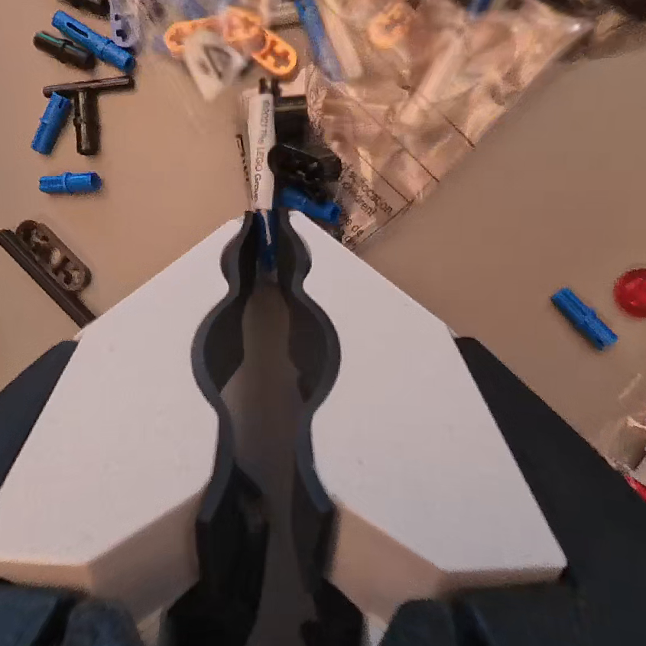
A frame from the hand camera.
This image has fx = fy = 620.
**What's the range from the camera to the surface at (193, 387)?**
8.5 centimetres

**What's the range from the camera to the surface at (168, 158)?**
15.3 centimetres

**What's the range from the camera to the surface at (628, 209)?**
14.8 centimetres

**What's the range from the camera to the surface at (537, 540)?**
7.1 centimetres

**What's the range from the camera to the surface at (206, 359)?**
9.5 centimetres

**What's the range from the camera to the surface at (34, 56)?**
15.3 centimetres

